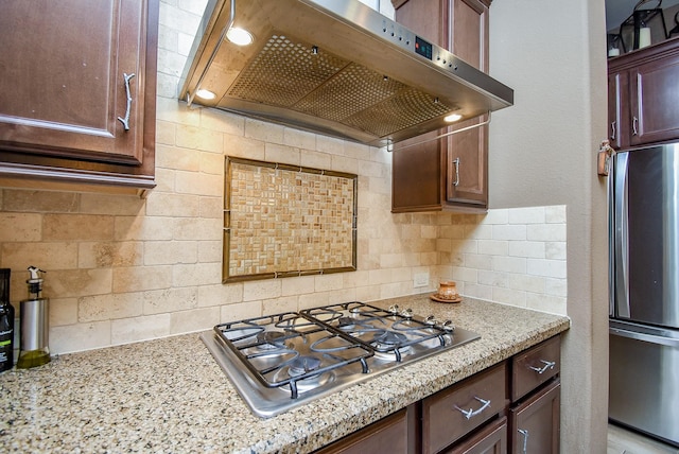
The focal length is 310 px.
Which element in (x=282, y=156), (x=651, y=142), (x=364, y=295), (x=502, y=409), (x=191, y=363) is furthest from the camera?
(x=651, y=142)

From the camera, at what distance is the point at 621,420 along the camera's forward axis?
2.11m

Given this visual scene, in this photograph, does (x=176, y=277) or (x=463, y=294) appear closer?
(x=176, y=277)

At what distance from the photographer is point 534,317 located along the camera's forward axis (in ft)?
4.72

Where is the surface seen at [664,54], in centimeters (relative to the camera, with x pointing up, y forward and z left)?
(114, 204, -215)

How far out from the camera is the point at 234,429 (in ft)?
1.94

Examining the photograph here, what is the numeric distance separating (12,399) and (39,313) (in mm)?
243

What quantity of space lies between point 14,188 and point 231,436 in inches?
37.1

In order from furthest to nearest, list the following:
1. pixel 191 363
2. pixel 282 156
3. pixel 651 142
pixel 651 142 > pixel 282 156 > pixel 191 363

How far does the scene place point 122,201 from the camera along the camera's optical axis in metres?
1.03

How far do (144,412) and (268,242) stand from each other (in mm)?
767

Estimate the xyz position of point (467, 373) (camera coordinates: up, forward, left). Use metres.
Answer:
(-0.44, 0.92, -0.38)

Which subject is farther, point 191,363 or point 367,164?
point 367,164

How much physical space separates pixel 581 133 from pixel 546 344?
981 mm

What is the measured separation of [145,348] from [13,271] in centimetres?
43

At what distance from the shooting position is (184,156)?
3.76 feet

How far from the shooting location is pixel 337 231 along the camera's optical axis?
1.56 metres

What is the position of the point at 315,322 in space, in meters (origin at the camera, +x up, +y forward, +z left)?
(-0.37, 1.20, 0.09)

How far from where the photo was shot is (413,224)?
190 centimetres

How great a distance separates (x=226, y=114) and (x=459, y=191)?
1.17 metres

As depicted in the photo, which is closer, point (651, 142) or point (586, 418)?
point (586, 418)

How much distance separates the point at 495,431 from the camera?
3.55ft

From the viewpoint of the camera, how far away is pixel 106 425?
0.60m
